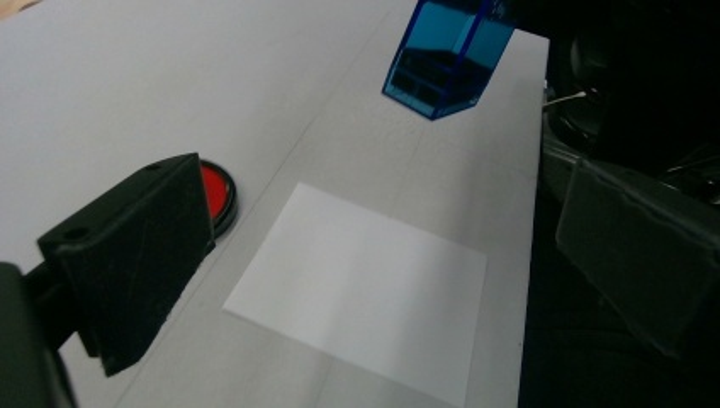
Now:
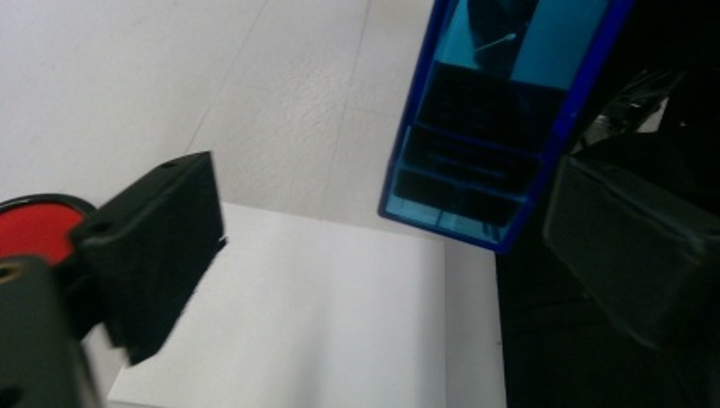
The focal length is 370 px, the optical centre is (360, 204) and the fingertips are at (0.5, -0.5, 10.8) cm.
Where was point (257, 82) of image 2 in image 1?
[354, 102]
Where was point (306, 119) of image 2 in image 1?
[389, 138]
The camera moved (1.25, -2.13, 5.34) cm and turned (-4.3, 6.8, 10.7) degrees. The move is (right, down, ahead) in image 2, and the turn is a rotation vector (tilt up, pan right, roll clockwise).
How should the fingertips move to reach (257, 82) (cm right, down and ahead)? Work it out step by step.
In image 1: (354, 102)
Lens distortion: small
Without the rotation = (354, 102) rotated by (4.3, -6.8, -10.7) degrees = (287, 77)
Shift in x = 287 - 257 = 30 px
Pixels from centre = 287 - 360 = -73 px
Depth = (focal length · move right - pixels from centre · move ahead) / shift = (370 · 1.25 - (-73) · 5.34) / 30 = (462.5 - (-389.82)) / 30 = 852.32 / 30 = 28.4 cm
Right of the camera = (x - centre x) · depth / focal length = (257 - 360) · 28.4 / 370 = -7.9 cm
Down from the camera = (y - centre y) · depth / focal length = (82 - 204) · 28.4 / 370 = -9.4 cm
Offset = (right, down, depth) - fingertips = (-7.9, -9.4, 28.4) - (0.5, -0.5, 10.8) = (-8.4, -8.9, 17.6) cm
If I closed now, would that point be between the fingertips? no
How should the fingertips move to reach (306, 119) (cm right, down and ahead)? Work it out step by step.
In image 1: (389, 138)
Lens distortion: small
Without the rotation = (389, 138) rotated by (4.3, -6.8, -10.7) degrees = (330, 109)
Shift in x = 330 - 306 = 24 px
Pixels from centre = 330 - 360 = -30 px
Depth = (focal length · move right - pixels from centre · move ahead) / shift = (370 · 1.25 - (-30) · 5.34) / 24 = (462.5 - (-160.2)) / 24 = 622.7 / 24 = 25.9 cm
Right of the camera = (x - centre x) · depth / focal length = (306 - 360) · 25.9 / 370 = -3.8 cm
Down from the camera = (y - centre y) · depth / focal length = (119 - 204) · 25.9 / 370 = -6.0 cm
Offset = (right, down, depth) - fingertips = (-3.8, -6.0, 25.9) - (0.5, -0.5, 10.8) = (-4.3, -5.5, 15.1) cm
If I closed now, would that point be between the fingertips? no
